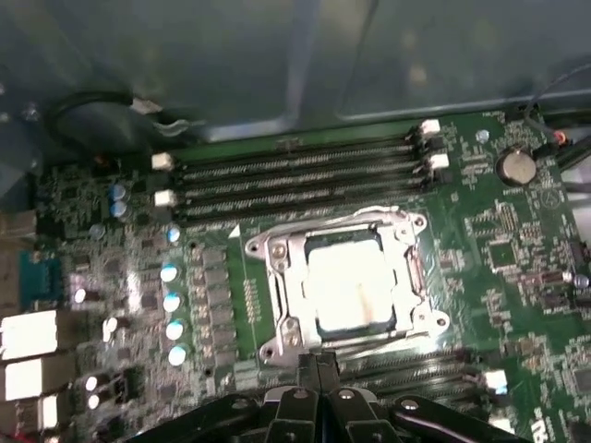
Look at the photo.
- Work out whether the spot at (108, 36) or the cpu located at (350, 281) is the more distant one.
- the cpu located at (350, 281)
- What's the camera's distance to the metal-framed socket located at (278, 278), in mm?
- 193mm
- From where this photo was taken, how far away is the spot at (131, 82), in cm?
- 15.1cm
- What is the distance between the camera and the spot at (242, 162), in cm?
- 20.6cm
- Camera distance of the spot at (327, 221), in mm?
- 203mm
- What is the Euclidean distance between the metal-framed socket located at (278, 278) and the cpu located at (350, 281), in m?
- 0.038m
